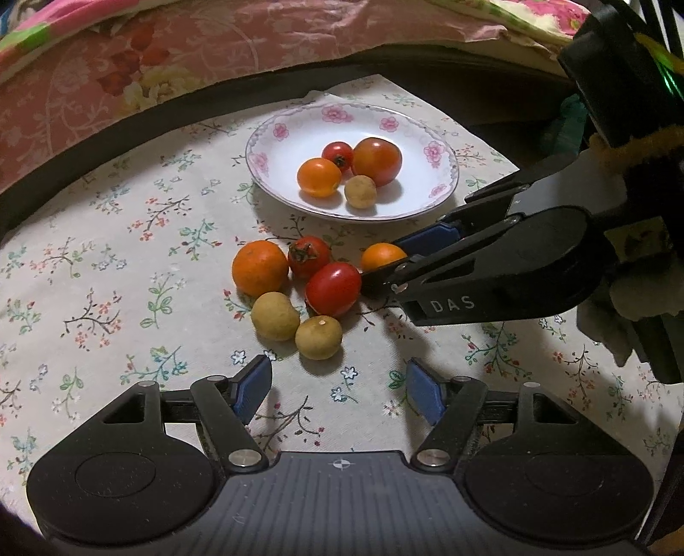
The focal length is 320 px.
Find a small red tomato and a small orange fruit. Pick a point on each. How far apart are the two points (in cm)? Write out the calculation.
Small red tomato: at (331, 292), depth ≈ 18.4 cm
Small orange fruit: at (260, 265), depth ≈ 18.7 cm
Offset across the image ≈ 4.6 cm
Depth offset = 18.7 - 18.4 = 0.3 cm
Straight-line distance = √(offset across the image² + depth offset²) = √(4.6² + 0.3²) = 4.6 cm
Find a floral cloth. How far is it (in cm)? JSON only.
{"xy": [119, 292], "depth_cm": 19.1}
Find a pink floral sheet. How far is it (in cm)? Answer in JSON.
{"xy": [193, 37], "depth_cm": 23.0}
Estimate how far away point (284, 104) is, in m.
0.342
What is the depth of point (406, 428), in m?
0.164
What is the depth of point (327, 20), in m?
0.289
